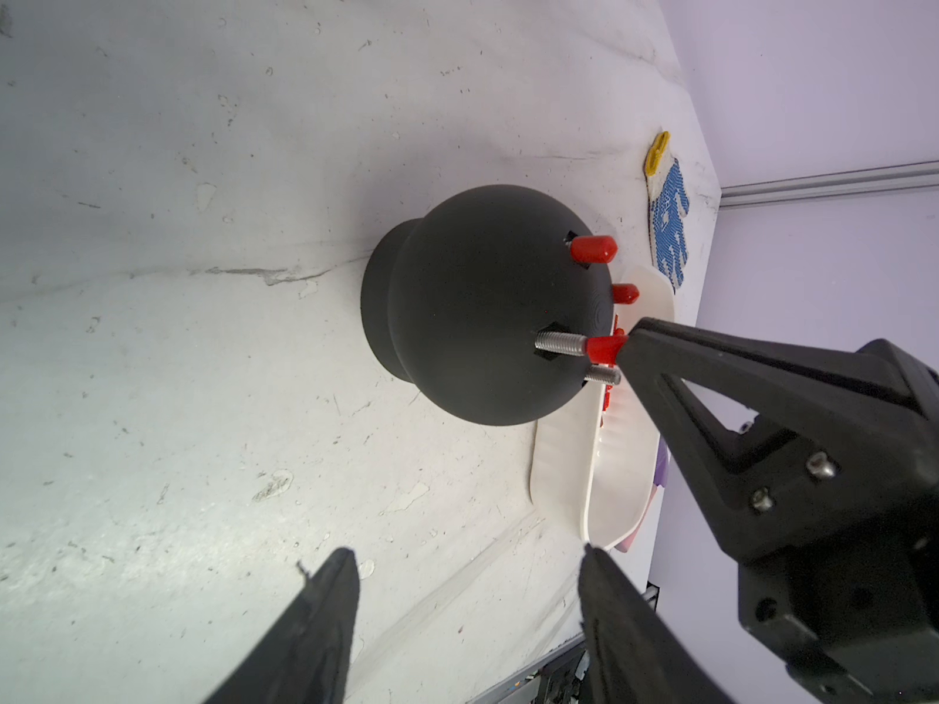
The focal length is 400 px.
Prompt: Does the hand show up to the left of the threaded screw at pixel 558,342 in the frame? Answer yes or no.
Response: yes

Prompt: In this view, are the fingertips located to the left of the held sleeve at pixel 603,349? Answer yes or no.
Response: yes

